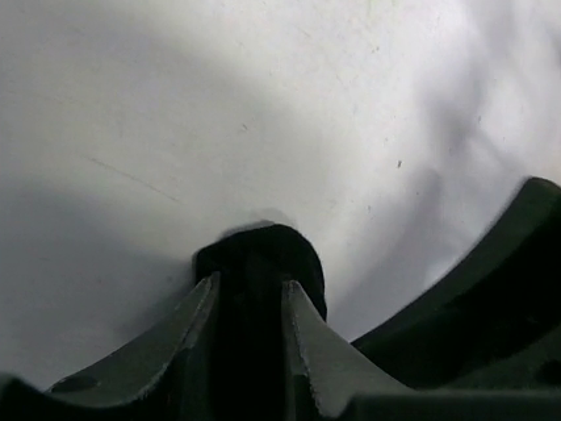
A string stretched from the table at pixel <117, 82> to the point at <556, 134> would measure 30 centimetres.
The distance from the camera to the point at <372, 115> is 19 centimetres.
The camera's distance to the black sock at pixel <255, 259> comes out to 16 centimetres.
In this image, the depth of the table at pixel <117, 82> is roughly 12 centimetres.
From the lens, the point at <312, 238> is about 19 centimetres away.
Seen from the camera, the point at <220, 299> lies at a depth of 14 centimetres.
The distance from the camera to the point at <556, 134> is 33 centimetres.
